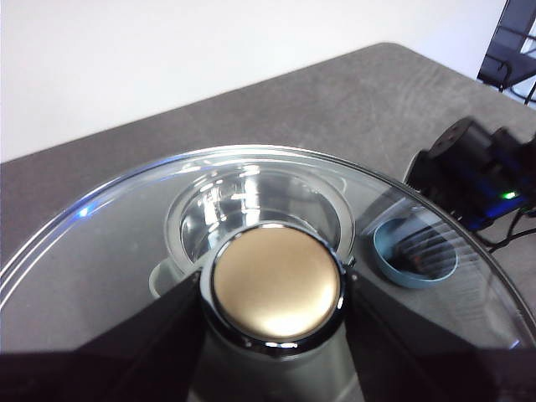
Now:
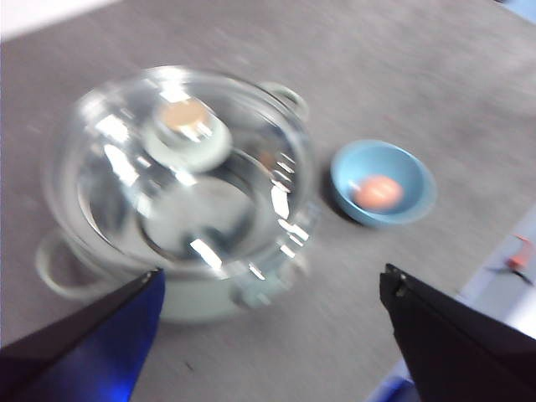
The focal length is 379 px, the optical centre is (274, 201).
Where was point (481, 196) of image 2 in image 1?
[508, 269]
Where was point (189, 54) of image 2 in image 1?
[258, 141]
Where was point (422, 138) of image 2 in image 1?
hidden
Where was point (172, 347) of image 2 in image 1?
hidden
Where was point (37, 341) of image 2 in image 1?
on the gripper
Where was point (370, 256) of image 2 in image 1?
hidden
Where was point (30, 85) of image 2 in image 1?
[137, 159]
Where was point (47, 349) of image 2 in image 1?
on the gripper
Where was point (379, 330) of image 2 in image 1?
hidden
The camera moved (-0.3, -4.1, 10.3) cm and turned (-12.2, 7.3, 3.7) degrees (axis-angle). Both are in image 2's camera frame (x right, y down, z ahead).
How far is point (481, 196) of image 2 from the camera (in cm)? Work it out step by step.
Same point in image 1: (508, 269)
Lens distortion: small
With the camera's turn undone = (508, 269) rotated by (12.2, -7.3, -3.7) degrees = (445, 173)
Shift in x = 445 - 481 = -36 px
Pixels from centre = 445 - 274 = 171 px
Depth = (focal length * move right - pixels from centre * move ahead) / shift = (379 * (-0.3) - 171 * 10.3) / (-36) = (-113.7 - 1761.3) / (-36) = -1875 / (-36) = 52.1 cm
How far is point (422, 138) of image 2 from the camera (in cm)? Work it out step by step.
Same point in image 1: hidden, so can't triangulate
Depth by eye ≈ 57.9 cm
